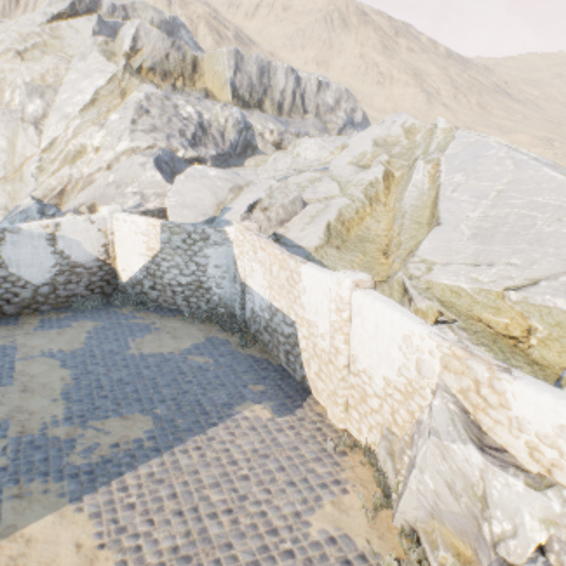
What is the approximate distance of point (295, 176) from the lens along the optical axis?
24937mm

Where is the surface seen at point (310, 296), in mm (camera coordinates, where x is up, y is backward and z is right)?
(-309, -12562, 639)

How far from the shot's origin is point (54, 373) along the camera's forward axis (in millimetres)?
14177

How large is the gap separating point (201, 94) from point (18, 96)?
45.7 ft

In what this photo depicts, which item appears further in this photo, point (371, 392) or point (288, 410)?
point (288, 410)

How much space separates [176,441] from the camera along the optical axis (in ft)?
36.6

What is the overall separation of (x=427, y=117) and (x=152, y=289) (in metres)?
57.9

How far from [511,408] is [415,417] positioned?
225 centimetres

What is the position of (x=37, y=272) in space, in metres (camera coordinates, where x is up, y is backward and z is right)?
(0.35, -18.52, -8.10)

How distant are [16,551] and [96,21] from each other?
1786 inches

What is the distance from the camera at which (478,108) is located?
7411 cm

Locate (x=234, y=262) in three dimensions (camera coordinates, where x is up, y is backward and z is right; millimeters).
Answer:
(651, -17178, -1486)

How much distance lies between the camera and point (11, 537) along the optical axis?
28.2 ft

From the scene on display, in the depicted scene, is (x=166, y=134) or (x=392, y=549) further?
(x=166, y=134)

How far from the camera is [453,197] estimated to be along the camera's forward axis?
1585cm

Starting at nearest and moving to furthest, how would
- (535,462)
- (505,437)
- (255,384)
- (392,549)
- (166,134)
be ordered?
1. (535,462)
2. (505,437)
3. (392,549)
4. (255,384)
5. (166,134)

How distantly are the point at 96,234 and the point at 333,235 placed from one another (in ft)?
27.0

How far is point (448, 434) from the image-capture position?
7.68 meters

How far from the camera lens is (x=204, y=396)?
13.0 meters

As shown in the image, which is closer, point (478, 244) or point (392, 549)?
point (392, 549)

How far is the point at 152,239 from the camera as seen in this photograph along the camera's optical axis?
744 inches

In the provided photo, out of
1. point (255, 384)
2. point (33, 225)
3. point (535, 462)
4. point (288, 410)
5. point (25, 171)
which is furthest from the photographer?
point (25, 171)

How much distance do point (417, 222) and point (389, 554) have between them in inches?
416
